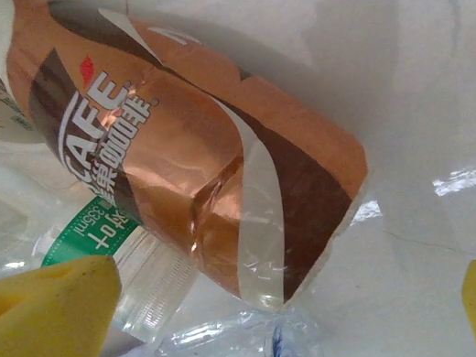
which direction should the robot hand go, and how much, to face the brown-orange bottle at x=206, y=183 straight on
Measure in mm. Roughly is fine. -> left 20, then up 27
